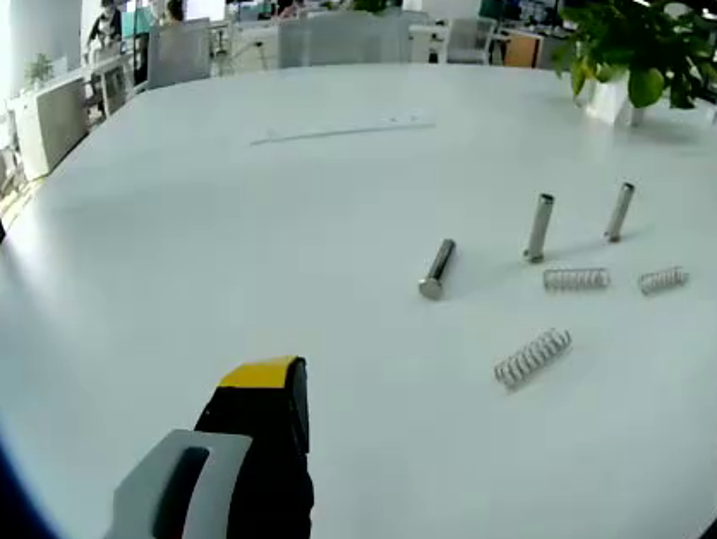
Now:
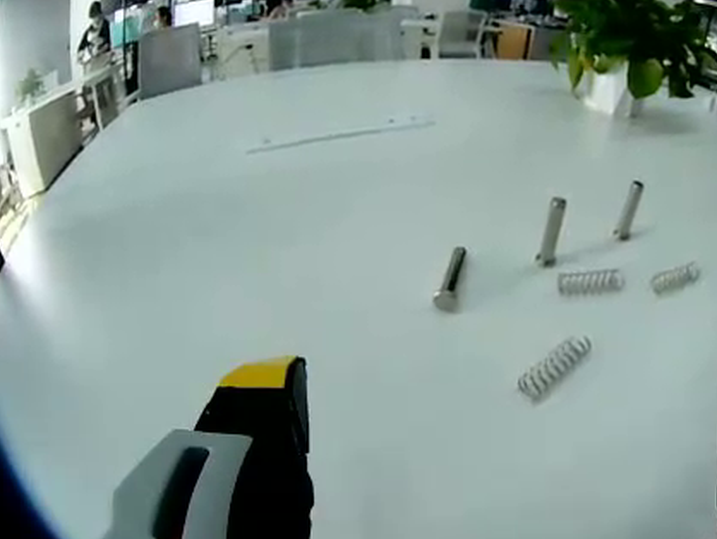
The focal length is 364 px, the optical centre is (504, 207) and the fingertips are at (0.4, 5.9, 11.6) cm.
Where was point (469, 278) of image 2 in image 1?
[456, 269]
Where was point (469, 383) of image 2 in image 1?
[449, 370]
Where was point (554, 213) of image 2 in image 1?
[542, 210]
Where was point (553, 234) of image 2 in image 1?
[540, 230]
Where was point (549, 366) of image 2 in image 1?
[527, 356]
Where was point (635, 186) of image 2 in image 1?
[626, 188]
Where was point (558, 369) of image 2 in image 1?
[536, 360]
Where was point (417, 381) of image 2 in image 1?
[399, 367]
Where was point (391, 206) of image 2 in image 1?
[386, 201]
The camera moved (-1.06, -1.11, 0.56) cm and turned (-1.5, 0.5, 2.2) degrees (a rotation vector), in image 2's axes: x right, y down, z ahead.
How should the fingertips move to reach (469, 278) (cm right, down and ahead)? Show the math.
In image 1: (456, 269)
Lens distortion: small
Corrected for the turn = (456, 269) rotated by (1.5, -0.5, -2.2) degrees = (455, 261)
Shift in y = 261 − 278 = -17 px
Pixels from centre = 261 − 207 = 54 px
Depth = (focal length × move down − pixels from centre × move ahead) / shift = (364 × (-1.11) − 54 × 0.56) / (-17) = (-404.04 − 30.24) / (-17) = -434.28 / (-17) = 25.5 cm
Right of the camera = (x − centre x) × depth / focal length = (469 − 504) × 25.5 / 364 = -2.5 cm
Down from the camera = (y − centre y) × depth / focal length = (278 − 207) × 25.5 / 364 = 5.0 cm
Offset = (right, down, depth) − fingertips = (-2.5, 5.0, 25.5) − (0.4, 5.9, 11.6) = (-2.9, -0.9, 13.9) cm
Would the fingertips close on that exact spot? no
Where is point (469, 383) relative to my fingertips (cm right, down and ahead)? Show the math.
In image 1: (449, 370)
Lens distortion: too large to triangulate
Estimated depth ≈ 18.8 cm
Right of the camera ≈ -2.0 cm
Down from the camera ≈ 10.0 cm
Offset = (right, down, depth) − fingertips = (-2.0, 10.0, 18.8) − (0.4, 5.9, 11.6) = (-2.4, 4.1, 7.2) cm
Would the fingertips close on that exact spot? no
